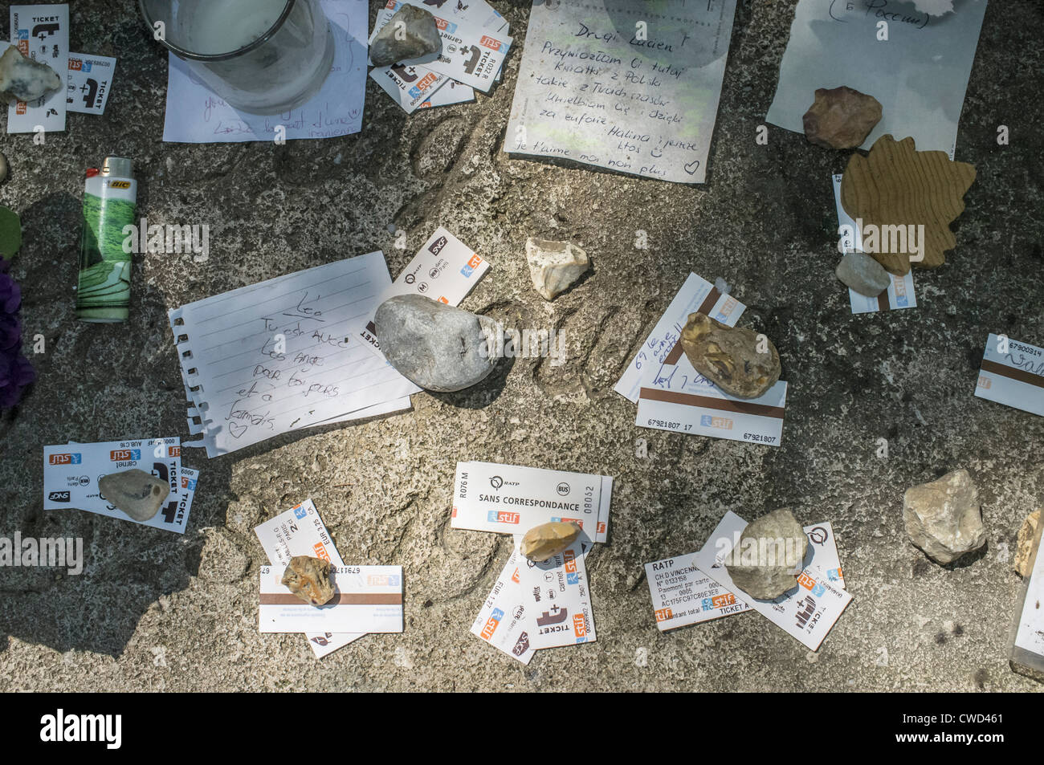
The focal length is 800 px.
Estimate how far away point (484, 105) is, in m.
0.372
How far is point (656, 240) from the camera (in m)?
0.367
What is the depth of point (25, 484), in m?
0.370
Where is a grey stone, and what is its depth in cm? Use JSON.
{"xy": [435, 343], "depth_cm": 34.6}
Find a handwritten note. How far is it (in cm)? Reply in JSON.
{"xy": [285, 354], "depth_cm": 36.8}
